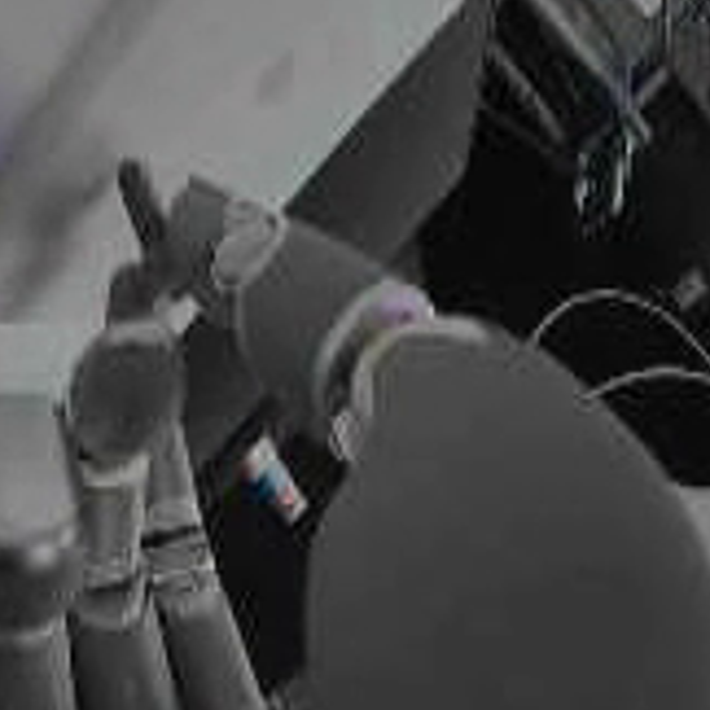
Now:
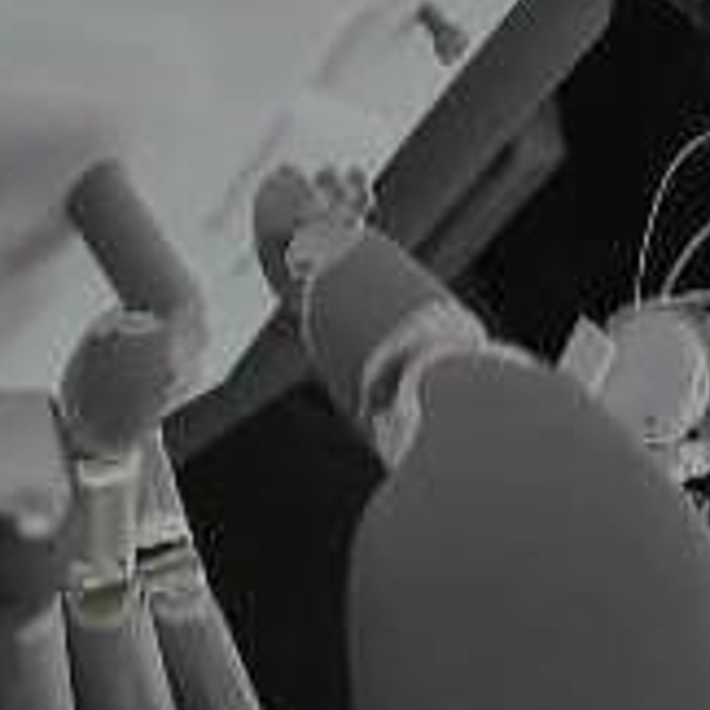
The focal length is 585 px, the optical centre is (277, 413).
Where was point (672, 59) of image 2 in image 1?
[532, 199]
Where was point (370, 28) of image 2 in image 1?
out of view
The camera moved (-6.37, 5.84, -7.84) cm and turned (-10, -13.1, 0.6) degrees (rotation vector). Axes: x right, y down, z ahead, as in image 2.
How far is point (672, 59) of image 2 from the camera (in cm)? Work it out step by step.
Match in image 1: (532, 199)
Lens distortion: too large to triangulate
Depth ~ 234.2 cm
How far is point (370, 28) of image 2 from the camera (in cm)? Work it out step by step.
Match in image 1: out of view, so can't triangulate
Depth ~ 18.8 cm
